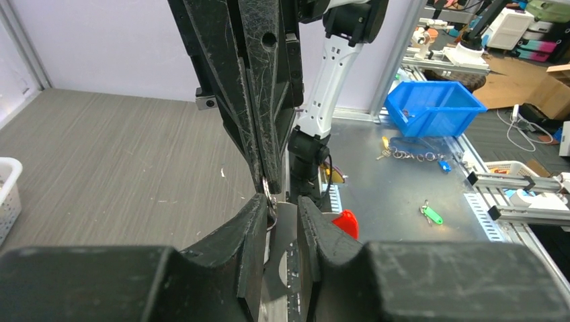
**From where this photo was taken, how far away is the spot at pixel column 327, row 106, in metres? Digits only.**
0.57

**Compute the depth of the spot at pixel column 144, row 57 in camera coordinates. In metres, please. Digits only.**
0.82

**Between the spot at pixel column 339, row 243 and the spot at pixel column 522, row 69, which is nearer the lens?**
spot at pixel column 339, row 243

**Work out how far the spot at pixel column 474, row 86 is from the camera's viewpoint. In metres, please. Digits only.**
1.36

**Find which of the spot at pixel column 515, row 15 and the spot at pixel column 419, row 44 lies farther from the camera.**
spot at pixel column 515, row 15

